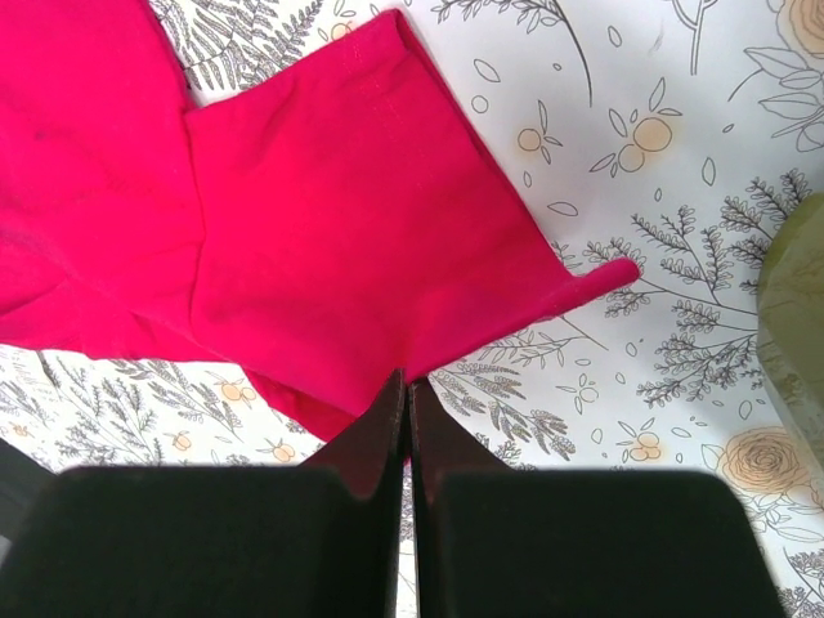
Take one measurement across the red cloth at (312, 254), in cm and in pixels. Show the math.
Physical size ≈ 17.9 cm
Endpoints: (305, 425), (322, 49)
Apparent size = √((322 − 305)² + (425 − 49)²) = 376 px
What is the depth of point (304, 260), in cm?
22.7
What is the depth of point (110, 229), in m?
0.235
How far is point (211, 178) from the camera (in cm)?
21.9
